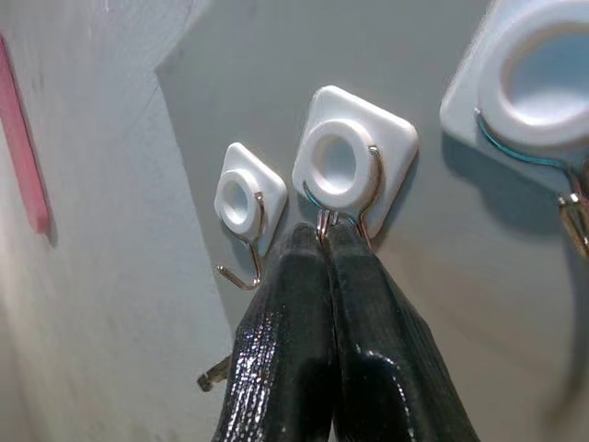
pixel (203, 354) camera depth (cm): 24.0
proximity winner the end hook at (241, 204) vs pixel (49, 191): end hook at (241, 204)
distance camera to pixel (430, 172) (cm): 10.6
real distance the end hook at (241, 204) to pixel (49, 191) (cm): 44.7
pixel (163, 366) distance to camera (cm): 29.7
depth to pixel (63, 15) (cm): 31.6
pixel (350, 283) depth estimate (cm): 7.0
